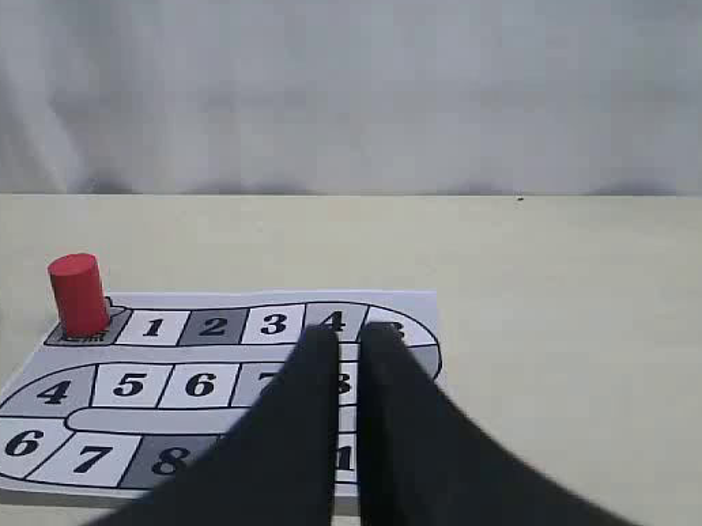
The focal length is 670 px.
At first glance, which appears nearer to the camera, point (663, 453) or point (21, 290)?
point (663, 453)

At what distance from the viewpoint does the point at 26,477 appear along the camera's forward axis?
1.258ft

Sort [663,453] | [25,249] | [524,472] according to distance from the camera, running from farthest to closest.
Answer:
1. [25,249]
2. [663,453]
3. [524,472]

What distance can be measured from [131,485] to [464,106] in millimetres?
473

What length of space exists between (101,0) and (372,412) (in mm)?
659

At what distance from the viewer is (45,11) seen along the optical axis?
646mm

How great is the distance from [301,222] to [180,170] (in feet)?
0.531

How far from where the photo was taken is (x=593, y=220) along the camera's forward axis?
664 mm

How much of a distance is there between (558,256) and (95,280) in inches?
15.26

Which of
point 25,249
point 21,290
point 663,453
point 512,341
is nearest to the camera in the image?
point 663,453

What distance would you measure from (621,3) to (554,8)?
0.059 metres

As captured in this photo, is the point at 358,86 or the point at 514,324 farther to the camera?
the point at 358,86

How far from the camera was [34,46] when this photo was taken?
2.183 ft

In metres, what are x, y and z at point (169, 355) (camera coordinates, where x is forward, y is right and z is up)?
(0.482, -0.130, -0.066)

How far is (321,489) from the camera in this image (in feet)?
0.225

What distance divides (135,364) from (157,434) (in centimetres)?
7.5

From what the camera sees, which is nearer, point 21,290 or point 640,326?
point 640,326

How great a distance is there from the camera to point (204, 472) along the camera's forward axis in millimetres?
71

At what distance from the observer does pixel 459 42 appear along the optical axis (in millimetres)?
644

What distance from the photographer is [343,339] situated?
49.5 cm

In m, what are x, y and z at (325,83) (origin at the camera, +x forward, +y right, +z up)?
(0.671, -0.025, 0.183)

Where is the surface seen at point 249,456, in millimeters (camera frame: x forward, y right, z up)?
(75, -11, -21)

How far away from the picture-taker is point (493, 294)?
54.9 centimetres
